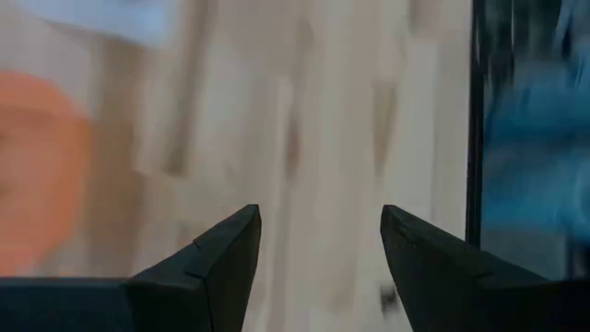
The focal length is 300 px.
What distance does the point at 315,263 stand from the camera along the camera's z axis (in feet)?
0.969

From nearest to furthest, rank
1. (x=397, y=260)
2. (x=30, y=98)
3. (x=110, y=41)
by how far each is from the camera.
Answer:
(x=397, y=260) → (x=30, y=98) → (x=110, y=41)

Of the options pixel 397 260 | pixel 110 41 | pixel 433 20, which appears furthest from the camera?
pixel 433 20

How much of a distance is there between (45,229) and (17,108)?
99 millimetres

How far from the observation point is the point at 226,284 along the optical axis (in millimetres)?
67

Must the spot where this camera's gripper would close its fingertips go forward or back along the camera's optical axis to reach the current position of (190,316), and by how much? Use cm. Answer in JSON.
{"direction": "back", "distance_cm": 6.0}

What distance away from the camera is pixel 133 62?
0.866ft

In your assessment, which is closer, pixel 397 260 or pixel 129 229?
pixel 397 260

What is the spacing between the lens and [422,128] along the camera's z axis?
349 mm

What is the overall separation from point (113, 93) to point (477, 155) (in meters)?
0.401

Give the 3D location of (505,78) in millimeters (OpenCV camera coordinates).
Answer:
(247, -106, 349)

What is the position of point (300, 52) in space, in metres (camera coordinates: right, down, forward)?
(0.004, -0.122, 0.313)

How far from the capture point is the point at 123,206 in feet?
0.822

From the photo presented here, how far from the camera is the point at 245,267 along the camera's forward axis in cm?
8.5

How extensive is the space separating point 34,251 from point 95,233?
4.2 cm

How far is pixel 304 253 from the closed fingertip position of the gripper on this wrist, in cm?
19.4

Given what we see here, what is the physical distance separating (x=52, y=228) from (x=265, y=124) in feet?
0.642

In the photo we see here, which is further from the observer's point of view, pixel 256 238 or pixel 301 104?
pixel 301 104

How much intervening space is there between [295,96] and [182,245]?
7.04 inches

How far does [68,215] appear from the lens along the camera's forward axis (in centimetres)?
23.8

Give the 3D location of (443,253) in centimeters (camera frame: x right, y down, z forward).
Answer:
(3.4, 2.0, 6.9)

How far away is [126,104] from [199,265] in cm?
24.7

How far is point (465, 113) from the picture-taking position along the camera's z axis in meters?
0.370

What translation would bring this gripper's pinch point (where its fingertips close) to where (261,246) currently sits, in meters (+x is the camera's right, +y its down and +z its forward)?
(-0.044, 0.055, 0.172)

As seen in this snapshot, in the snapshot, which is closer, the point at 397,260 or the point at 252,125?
the point at 397,260

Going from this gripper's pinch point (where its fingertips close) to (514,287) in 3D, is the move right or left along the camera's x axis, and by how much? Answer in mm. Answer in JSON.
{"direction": "right", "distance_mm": 28}

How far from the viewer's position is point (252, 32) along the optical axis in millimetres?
300
